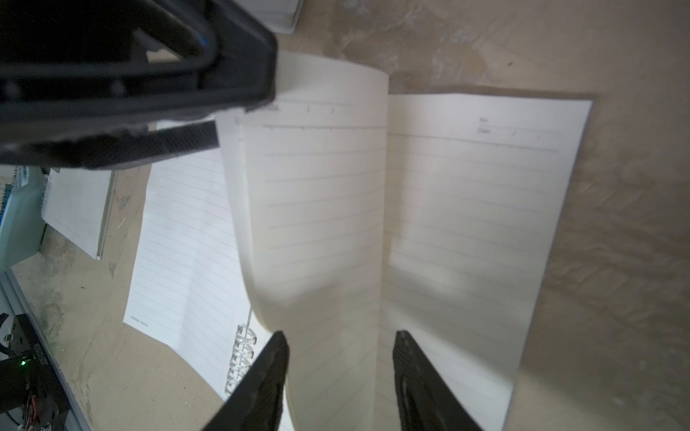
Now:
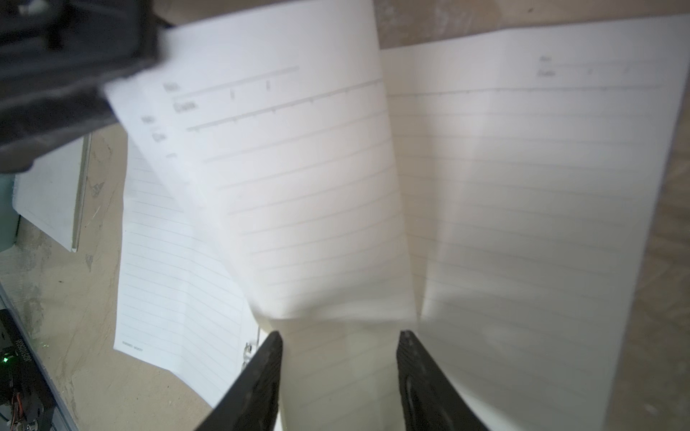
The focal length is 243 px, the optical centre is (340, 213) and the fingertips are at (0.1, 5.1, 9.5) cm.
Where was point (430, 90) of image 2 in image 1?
[401, 132]
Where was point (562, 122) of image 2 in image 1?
[492, 170]
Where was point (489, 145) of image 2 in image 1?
[444, 180]
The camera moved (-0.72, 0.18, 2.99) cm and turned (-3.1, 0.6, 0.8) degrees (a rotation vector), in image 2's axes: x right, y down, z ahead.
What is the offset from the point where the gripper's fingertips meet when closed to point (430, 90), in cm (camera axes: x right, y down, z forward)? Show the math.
Same point in image 1: (401, 132)
Lens distortion: small
With the camera's turn undone = (401, 132) rotated by (3.1, -0.6, -0.8) degrees = (398, 116)
Parallax in x = 398 - 430 = -32 px
Pixels from centre = 398 - 340 = 58 px
Depth = (focal length × move right - pixels from centre × move ahead) / parallax = (243 × (-0.72) - 58 × 2.99) / (-32) = (-174.96 - 173.42) / (-32) = -348.38 / (-32) = 10.9 cm
Right of the camera ≈ 4.0 cm
Down from the camera ≈ -5.2 cm
Offset = (right, down, depth) - fingertips = (4.0, -5.2, 10.9) - (0.1, 5.1, 9.5) = (3.9, -10.3, 1.4) cm
Would closing now pinch that exact spot? no
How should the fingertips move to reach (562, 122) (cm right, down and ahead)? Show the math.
Same point in image 1: (492, 170)
Lens distortion: small
With the camera's turn undone = (492, 170) rotated by (3.1, -0.6, -0.8) degrees = (489, 154)
Parallax in x = 489 - 562 = -73 px
Pixels from centre = 489 - 340 = 149 px
Depth = (focal length × move right - pixels from centre × move ahead) / parallax = (243 × (-0.72) - 149 × 2.99) / (-73) = (-174.96 - 445.51) / (-73) = -620.47 / (-73) = 8.5 cm
Right of the camera ≈ 7.8 cm
Down from the camera ≈ -3.0 cm
Offset = (right, down, depth) - fingertips = (7.8, -3.0, 8.5) - (0.1, 5.1, 9.5) = (7.7, -8.1, -1.0) cm
Would closing now pinch that exact spot? no
